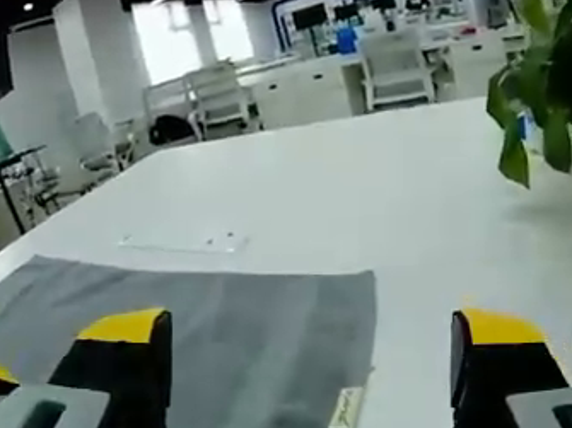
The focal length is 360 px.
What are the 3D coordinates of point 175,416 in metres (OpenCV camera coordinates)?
(-0.092, 0.174, 0.260)

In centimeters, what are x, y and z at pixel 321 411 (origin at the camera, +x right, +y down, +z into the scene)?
(2.4, 14.8, 23.9)

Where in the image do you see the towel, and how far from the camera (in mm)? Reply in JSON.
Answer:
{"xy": [231, 387], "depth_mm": 281}

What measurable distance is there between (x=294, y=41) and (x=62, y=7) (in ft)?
12.321

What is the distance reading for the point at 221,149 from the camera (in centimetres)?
102.5

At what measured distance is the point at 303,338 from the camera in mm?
313

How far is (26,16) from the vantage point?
11.909 feet

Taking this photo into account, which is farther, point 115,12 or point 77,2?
point 115,12

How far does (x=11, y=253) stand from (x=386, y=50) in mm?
2518

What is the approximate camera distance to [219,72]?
2.853 meters

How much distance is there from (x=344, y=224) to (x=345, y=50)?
3.187 metres

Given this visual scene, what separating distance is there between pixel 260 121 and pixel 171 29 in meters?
3.768

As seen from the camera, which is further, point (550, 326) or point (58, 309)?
point (58, 309)

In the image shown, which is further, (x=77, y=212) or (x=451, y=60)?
(x=451, y=60)

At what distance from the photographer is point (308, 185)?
2.037 feet

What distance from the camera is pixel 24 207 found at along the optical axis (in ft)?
6.688

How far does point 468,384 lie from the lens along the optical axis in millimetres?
73

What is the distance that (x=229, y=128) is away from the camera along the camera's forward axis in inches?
120.16
